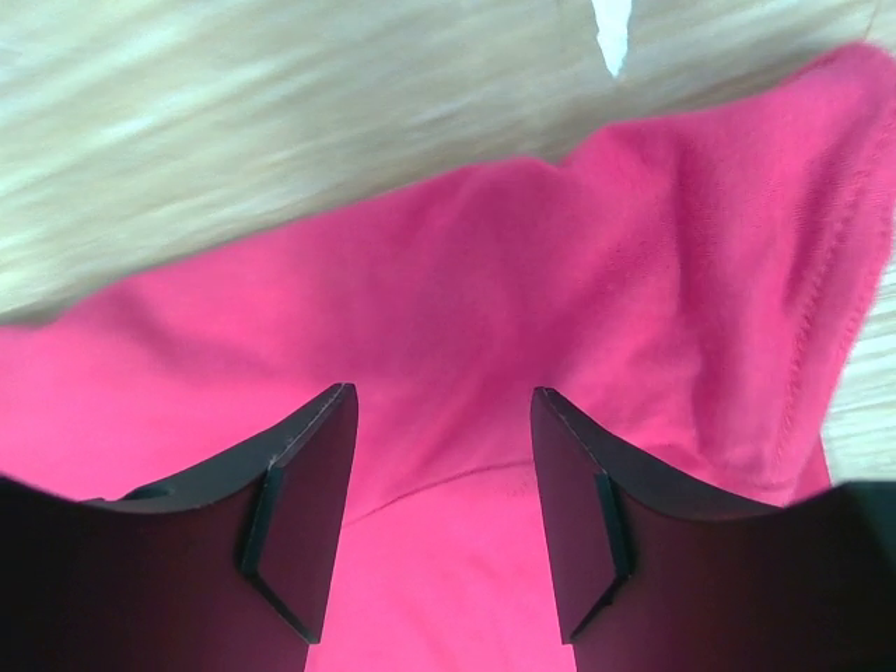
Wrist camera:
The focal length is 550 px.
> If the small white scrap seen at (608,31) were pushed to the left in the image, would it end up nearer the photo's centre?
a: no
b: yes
b
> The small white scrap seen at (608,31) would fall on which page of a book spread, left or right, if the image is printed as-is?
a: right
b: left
a
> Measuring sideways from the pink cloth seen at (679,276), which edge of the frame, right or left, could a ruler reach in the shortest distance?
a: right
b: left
a
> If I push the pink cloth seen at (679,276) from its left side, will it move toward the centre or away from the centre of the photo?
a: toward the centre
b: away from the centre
b
